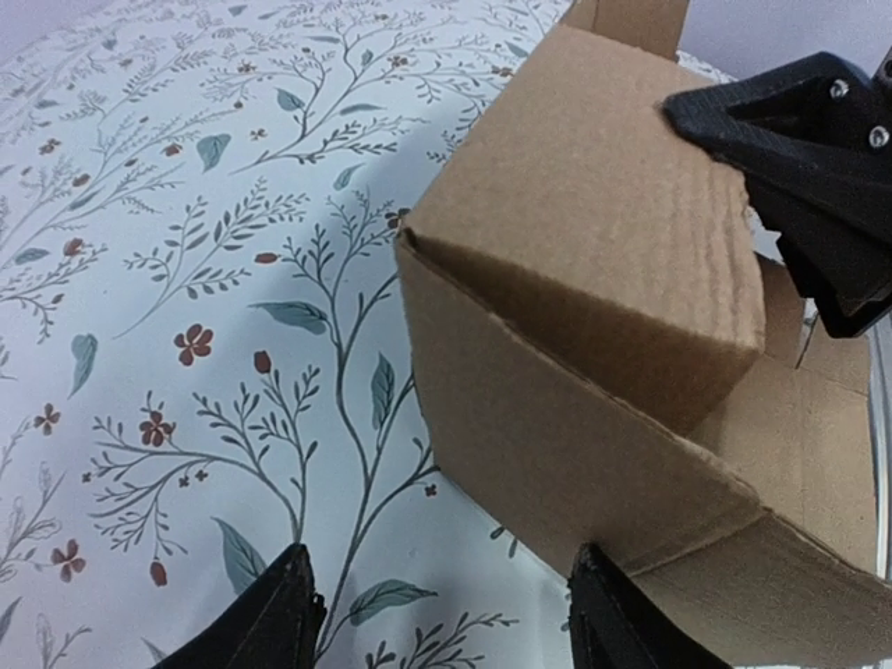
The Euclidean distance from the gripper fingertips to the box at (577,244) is 7.2 cm.
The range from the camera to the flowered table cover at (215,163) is 21.7 cm.
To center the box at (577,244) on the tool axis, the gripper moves 2.0 cm right and 6.9 cm up.
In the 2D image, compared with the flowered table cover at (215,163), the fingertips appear lower.
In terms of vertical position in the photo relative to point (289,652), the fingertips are further up.
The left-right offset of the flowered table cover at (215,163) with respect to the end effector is 11.8 cm left.
